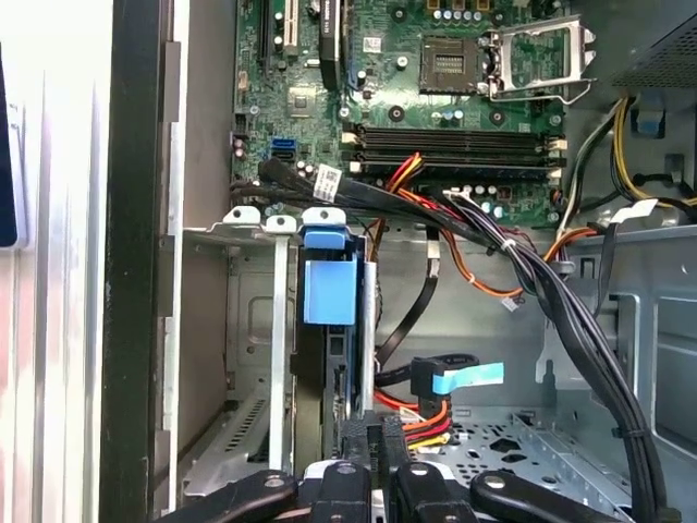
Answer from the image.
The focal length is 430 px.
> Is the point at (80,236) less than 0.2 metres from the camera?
no
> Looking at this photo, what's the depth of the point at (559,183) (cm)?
It's about 31.8 centimetres away.
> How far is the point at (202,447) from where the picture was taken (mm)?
Looks like 232 millimetres.
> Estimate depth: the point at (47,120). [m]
0.334 metres.
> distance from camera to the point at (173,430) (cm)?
Roughly 16.8 centimetres from the viewpoint.
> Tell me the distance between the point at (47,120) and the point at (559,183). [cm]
That's roughly 39.5 centimetres.
